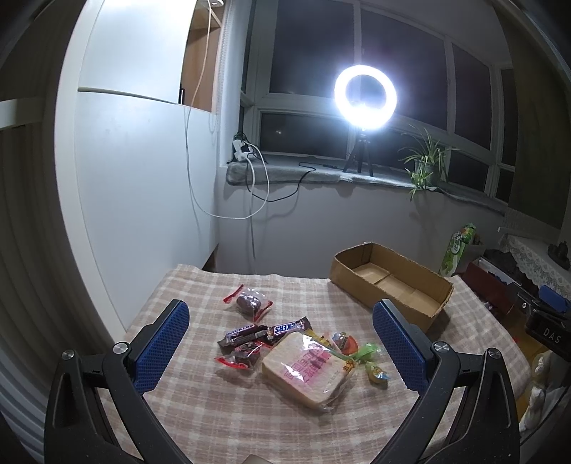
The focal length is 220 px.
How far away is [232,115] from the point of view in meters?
0.831

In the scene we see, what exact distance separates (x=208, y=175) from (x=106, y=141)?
0.480 metres

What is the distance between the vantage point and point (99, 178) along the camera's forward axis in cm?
22.4

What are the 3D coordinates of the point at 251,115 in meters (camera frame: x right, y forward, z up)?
(-0.204, 1.315, 0.822)

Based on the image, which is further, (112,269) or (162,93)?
(162,93)

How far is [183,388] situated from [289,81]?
1.642 metres

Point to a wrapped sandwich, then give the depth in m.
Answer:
(306, 371), 0.237 m

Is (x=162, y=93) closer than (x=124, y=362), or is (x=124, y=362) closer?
(x=124, y=362)

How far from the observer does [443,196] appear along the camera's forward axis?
2.540 feet

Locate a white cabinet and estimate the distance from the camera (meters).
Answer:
(142, 160), 0.329 meters

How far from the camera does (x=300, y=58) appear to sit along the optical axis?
116.1 centimetres

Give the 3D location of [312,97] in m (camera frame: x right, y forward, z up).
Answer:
(0.210, 1.277, 0.958)

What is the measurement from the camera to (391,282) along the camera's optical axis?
0.479 m

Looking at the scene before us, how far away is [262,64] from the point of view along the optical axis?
3.821 feet

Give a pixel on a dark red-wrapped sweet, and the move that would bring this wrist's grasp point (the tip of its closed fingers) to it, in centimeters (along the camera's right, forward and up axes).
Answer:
(241, 357), offset (-5.4, 12.9, -12.6)

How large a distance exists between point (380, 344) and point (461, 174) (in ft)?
6.469

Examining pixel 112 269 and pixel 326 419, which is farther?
pixel 112 269

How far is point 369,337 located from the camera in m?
0.333

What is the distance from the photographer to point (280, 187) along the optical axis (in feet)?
2.626

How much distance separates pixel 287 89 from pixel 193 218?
120.1 cm
